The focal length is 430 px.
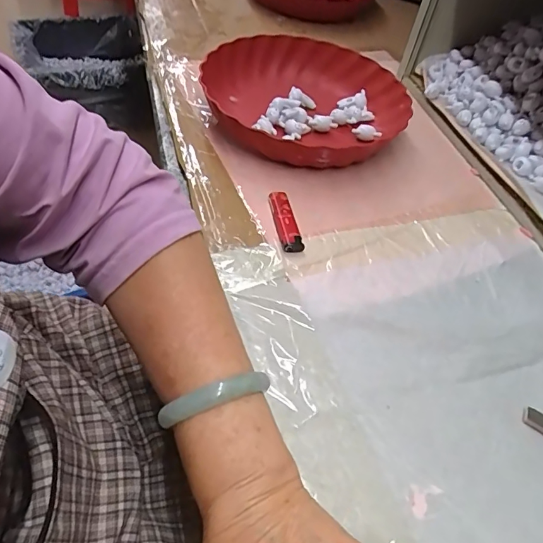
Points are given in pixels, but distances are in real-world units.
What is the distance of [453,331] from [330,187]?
20.1 centimetres

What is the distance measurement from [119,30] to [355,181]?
78.47 inches

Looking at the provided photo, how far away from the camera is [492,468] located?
29.6cm

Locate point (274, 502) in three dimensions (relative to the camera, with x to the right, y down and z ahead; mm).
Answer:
(1, 116, 218)

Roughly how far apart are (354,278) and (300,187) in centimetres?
13.3

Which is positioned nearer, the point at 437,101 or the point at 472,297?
the point at 472,297

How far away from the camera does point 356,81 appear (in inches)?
24.53

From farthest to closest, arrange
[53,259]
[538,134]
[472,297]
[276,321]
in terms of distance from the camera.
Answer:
[538,134], [472,297], [276,321], [53,259]

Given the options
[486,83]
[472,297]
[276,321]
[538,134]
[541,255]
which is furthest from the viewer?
[486,83]

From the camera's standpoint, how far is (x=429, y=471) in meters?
0.285

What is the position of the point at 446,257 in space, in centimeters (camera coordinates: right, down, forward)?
(17.2, -1.3, 42.7)

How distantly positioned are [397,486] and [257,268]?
0.645 ft

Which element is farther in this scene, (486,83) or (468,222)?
(486,83)

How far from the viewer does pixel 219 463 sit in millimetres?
222

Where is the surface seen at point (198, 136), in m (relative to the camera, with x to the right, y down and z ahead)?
(-0.085, -0.158, 0.507)

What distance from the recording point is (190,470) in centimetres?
22.8

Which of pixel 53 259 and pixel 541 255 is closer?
pixel 53 259

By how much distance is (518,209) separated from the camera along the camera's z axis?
488 millimetres

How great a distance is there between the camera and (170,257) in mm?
262

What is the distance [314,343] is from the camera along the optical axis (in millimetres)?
334

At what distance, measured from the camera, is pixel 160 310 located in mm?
248

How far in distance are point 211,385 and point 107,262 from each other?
0.327ft

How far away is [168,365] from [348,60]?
0.533 m
